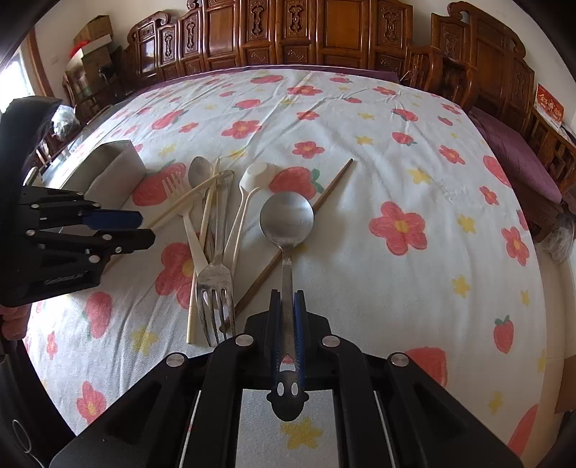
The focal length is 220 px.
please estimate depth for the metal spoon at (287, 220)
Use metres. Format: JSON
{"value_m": 0.170}

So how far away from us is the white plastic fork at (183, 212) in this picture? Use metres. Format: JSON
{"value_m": 0.202}

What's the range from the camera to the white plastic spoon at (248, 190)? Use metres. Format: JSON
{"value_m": 0.189}

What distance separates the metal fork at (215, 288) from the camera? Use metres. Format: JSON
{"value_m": 0.141}

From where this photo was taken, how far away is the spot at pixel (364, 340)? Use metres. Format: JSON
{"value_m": 0.131}

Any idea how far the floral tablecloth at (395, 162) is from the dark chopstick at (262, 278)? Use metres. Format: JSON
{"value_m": 0.196}

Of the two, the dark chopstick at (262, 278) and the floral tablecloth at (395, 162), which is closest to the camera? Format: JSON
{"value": "dark chopstick"}

